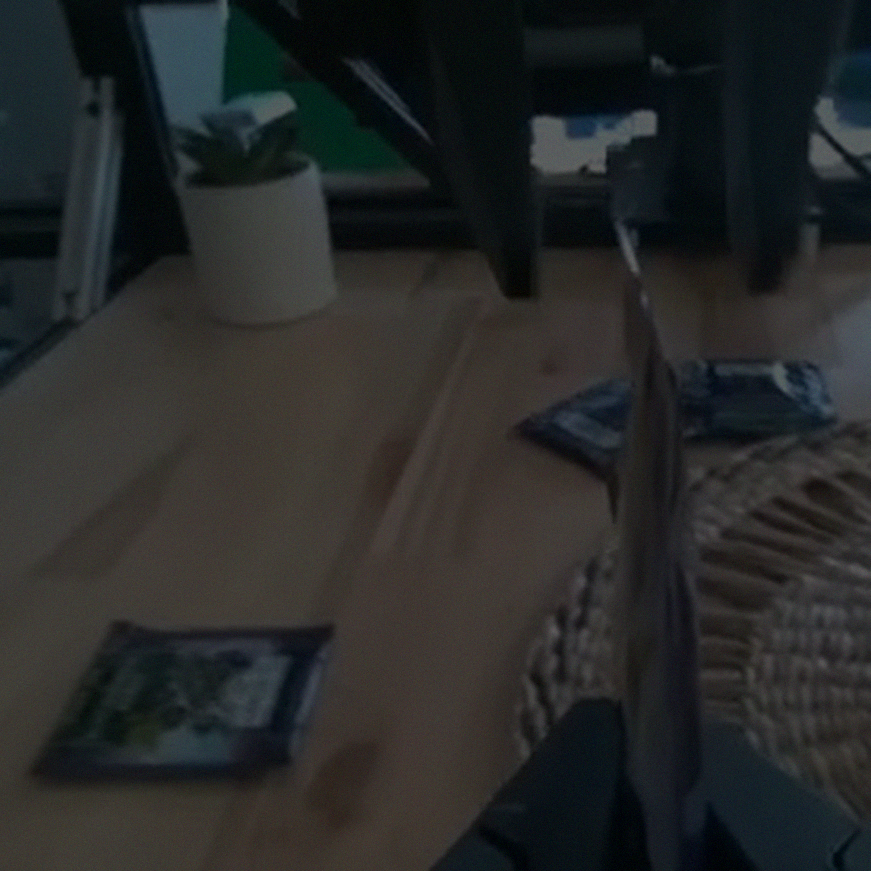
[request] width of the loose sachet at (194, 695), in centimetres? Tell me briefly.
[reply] Around 8 centimeters across.
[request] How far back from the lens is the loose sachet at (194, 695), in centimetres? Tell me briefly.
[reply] About 31 centimeters.
